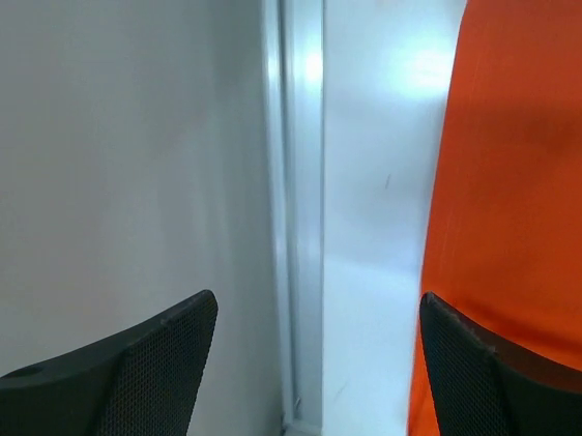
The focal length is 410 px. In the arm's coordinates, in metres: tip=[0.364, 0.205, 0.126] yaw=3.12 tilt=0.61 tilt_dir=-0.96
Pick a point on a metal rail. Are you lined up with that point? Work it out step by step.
Metal rail: at (295, 206)
Going straight down, the gripper lands at: (394, 214)
Gap right in the image ≈ -0.074 m
Gap up in the image ≈ -0.008 m
Image right, in the arm's axes = (cos(yaw), sin(yaw)) = (cos(3.12), sin(3.12)) = (-1.000, 0.022)
Image up, in the arm's axes = (-sin(yaw), cos(yaw)) = (-0.022, -1.000)
Move = gap right × image right + gap up × image up = -0.074 × (-1.000, 0.022) + (-0.008) × (-0.022, -1.000) = (0.074, 0.006) m
Goal = tip + move = (0.364, 0.205) + (0.074, 0.006) = (0.438, 0.211) m
Length of the move = √(0.074² + 0.006²) = 0.074 m
Lined up (within 0.02 m)? 0.074 ≥ 0.02, so no
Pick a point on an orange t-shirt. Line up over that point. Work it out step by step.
Orange t-shirt: at (559, 186)
Going straight down, the gripper lands at: (394, 214)
Gap right in the image ≈ 0.084 m
Gap up in the image ≈ 0.026 m
Image right, in the arm's axes = (cos(yaw), sin(yaw)) = (cos(3.12), sin(3.12)) = (-1.000, 0.022)
Image up, in the arm's axes = (-sin(yaw), cos(yaw)) = (-0.022, -1.000)
Move = gap right × image right + gap up × image up = 0.084 × (-1.000, 0.022) + 0.026 × (-0.022, -1.000) = (-0.085, -0.024) m
Goal = tip + move = (0.364, 0.205) + (-0.085, -0.024) = (0.279, 0.181) m
Length of the move = √((-0.085)² + (-0.024)²) = 0.088 m
Lined up already (within 0.02 m)? 0.088 ≥ 0.02, so no
